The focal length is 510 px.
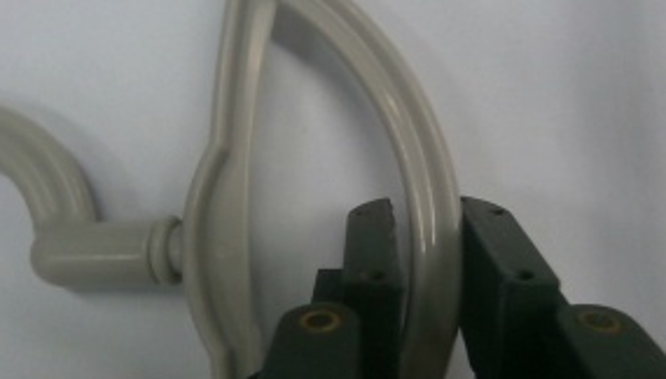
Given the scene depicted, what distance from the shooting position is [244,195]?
0.089 meters

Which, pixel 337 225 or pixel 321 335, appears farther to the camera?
pixel 337 225

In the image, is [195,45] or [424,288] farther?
[195,45]

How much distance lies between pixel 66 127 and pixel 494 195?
0.094 m

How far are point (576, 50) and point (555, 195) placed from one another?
36mm

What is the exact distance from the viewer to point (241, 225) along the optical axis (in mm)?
89

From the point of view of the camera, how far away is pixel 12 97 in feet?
0.379

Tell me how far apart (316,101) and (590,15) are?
0.069 m

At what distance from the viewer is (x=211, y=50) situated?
0.117 meters

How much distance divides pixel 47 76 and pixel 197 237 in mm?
58

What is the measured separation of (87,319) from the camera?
0.356 ft

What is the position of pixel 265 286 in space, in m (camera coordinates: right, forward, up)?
(-0.014, 0.110, -0.021)

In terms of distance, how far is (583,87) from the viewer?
11.7cm

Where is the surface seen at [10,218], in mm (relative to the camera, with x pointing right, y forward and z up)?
(-67, 112, -6)

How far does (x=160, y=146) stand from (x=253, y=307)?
4.4 centimetres

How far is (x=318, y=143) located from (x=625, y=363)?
0.075 metres

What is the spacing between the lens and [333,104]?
116 millimetres

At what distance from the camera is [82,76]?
0.382 ft

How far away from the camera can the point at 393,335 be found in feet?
0.229

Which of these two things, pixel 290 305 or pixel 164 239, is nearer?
pixel 164 239

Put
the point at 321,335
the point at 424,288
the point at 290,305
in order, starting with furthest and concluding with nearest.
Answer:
1. the point at 290,305
2. the point at 424,288
3. the point at 321,335

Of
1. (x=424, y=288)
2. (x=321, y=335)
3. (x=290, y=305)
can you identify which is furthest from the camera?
(x=290, y=305)

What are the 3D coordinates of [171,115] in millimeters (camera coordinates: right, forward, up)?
(-35, 115, 16)
